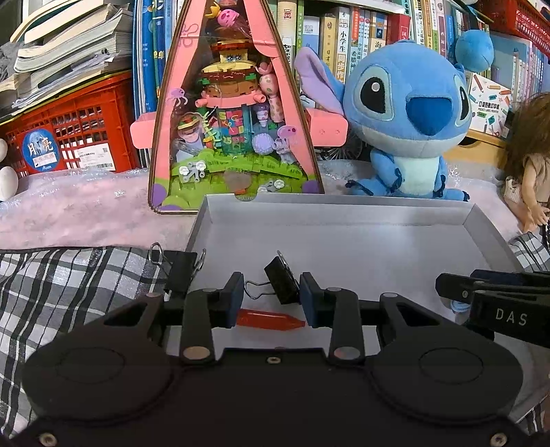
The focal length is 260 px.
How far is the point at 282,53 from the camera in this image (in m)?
0.165

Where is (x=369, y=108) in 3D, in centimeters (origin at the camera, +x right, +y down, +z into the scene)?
(8.9, -10.0, 21.1)

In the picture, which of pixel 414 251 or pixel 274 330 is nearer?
pixel 274 330

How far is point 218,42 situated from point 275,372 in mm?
216

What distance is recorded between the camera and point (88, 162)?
297 millimetres

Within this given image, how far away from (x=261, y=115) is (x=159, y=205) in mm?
137

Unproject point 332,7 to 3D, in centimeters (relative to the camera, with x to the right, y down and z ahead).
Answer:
(7.9, -27.5, 24.8)

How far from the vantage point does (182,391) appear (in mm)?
45

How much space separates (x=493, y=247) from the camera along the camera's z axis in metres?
0.196

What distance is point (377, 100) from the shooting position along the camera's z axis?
201 millimetres

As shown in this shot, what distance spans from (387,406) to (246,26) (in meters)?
0.222

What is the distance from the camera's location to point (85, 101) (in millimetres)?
238

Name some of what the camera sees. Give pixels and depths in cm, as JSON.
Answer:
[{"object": "plaid cloth", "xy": [69, 285], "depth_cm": 16.2}, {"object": "tray", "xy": [344, 220], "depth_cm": 23.1}, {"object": "black binder clip", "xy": [281, 280], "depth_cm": 17.7}]

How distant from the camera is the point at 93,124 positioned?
0.866 ft

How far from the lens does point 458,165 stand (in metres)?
0.328

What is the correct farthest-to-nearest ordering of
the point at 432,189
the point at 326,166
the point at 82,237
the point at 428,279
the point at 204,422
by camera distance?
the point at 326,166
the point at 432,189
the point at 82,237
the point at 428,279
the point at 204,422

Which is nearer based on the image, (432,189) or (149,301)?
(149,301)

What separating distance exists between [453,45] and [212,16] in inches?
15.38
